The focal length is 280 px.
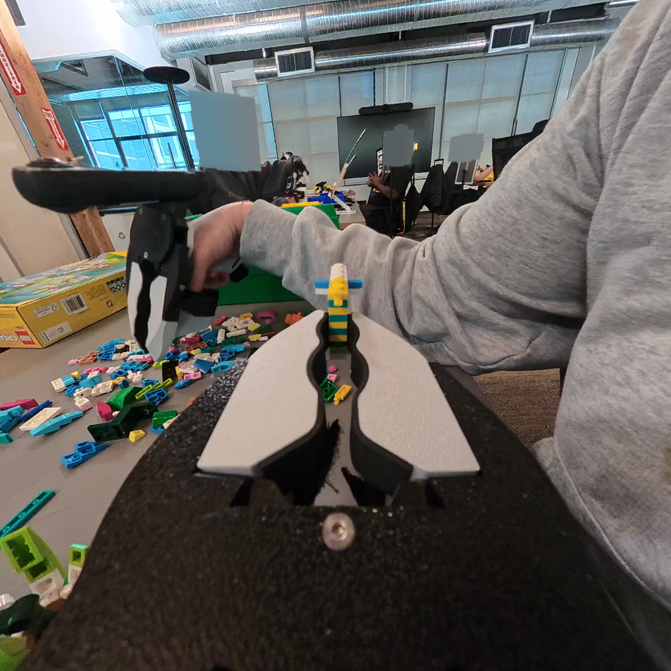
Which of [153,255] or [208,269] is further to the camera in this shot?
[208,269]

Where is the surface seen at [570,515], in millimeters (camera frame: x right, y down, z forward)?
(47, 36, 56)

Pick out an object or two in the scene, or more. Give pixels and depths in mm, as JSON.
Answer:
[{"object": "small striped yellow-and-teal brick tower", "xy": [338, 308], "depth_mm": 118}, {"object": "yellow cardboard box", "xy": [61, 301], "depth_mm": 399}, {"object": "green baseplate", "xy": [254, 286], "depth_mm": 450}]

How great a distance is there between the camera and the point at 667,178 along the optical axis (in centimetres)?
14.1

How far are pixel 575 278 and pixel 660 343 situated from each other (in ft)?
0.308

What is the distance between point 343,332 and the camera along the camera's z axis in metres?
0.123

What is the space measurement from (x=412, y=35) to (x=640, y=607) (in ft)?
21.855

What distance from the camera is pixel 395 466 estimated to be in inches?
2.56

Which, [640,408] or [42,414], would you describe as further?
[42,414]

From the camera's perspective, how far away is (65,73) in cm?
379.1

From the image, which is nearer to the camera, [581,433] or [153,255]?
[581,433]

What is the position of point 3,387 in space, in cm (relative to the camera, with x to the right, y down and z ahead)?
(-35.7, 5.6, 30.3)

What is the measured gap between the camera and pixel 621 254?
0.162 meters

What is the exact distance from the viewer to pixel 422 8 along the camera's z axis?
3.574 meters

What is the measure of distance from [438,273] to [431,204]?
171.39 inches

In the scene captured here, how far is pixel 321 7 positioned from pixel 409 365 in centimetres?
548.2

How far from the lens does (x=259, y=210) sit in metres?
0.296

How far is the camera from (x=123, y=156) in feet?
16.201
